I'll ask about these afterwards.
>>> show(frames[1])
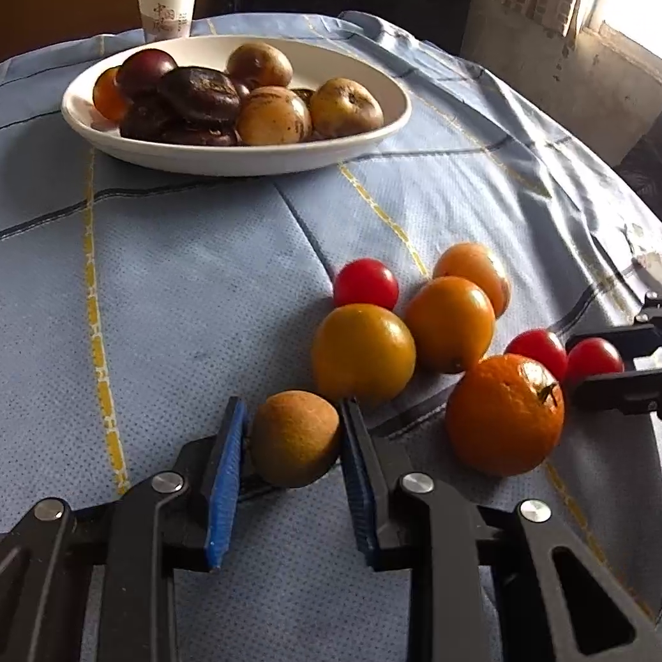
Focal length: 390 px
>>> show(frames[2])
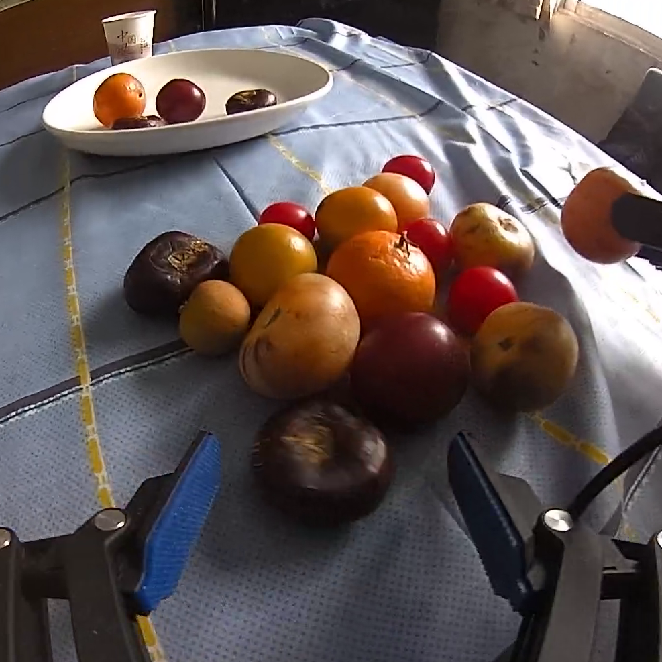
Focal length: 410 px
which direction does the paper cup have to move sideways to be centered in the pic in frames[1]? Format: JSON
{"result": "right"}
